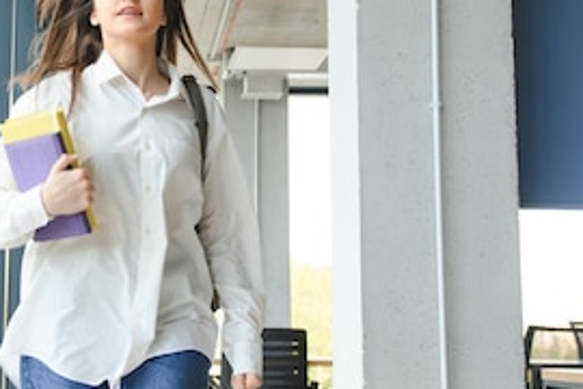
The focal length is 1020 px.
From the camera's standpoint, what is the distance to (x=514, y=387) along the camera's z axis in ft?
10.3

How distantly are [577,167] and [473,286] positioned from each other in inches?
24.6

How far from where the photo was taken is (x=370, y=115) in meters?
3.24

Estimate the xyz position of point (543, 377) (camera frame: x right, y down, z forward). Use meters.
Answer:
(0.96, 0.70, 3.96)

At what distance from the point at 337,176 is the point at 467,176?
1.50 feet

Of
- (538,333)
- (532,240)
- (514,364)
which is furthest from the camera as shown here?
(532,240)

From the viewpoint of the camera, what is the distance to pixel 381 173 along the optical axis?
3207mm

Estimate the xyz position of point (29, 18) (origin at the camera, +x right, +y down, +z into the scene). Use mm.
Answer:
(-1333, -893, 5159)

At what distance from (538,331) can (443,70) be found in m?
3.97

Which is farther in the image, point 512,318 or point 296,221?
point 296,221

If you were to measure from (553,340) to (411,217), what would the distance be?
4356 millimetres

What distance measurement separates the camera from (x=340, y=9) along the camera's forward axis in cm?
351

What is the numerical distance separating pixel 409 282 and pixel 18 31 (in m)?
2.72

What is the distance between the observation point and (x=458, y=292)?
317 centimetres

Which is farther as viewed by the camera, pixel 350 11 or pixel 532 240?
pixel 532 240

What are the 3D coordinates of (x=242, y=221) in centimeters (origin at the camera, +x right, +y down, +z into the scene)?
(-10, 5, 200)

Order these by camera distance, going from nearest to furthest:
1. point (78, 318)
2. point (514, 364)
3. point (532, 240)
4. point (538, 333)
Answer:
point (78, 318) < point (514, 364) < point (538, 333) < point (532, 240)

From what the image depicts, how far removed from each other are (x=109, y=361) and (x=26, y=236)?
0.86ft

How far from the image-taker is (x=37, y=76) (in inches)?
78.5

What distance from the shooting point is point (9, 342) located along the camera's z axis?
1.82 m

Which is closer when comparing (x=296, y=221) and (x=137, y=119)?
(x=137, y=119)

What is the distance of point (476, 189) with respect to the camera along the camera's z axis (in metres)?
3.24

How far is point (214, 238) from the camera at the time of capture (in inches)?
78.4
